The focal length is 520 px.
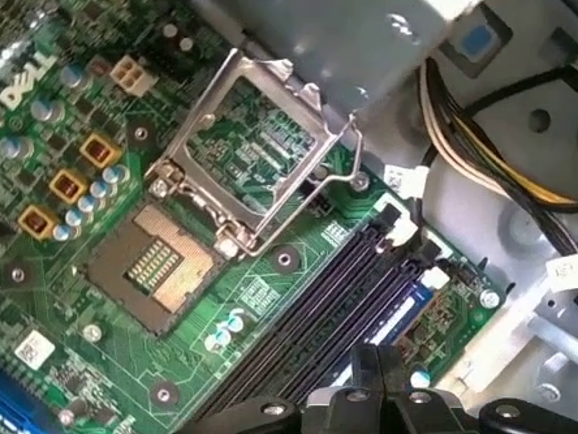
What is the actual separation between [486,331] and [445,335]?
21 mm

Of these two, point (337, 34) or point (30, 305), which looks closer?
point (337, 34)

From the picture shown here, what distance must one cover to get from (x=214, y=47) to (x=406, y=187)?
93 mm

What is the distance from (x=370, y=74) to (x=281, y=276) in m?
0.111

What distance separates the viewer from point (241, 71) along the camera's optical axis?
0.181 metres

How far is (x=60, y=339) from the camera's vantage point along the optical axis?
0.706 ft

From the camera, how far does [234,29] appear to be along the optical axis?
21.0 cm

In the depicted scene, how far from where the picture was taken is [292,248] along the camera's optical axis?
8.13 inches

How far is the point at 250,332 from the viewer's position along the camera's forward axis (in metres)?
0.211

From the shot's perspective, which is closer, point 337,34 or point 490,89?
point 337,34

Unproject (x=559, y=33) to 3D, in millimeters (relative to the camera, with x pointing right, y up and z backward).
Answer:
(112, 77, -203)

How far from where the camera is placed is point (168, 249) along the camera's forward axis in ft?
0.688

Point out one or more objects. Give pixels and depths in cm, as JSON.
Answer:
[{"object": "metal lid", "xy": [262, 151], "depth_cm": 20.5}]

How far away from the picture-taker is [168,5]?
20.2 cm

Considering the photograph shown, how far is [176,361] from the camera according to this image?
21.3cm

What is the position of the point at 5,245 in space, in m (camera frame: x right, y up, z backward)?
(-0.111, -0.011, -0.213)

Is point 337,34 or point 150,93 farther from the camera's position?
point 150,93

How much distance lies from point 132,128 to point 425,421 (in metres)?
0.156
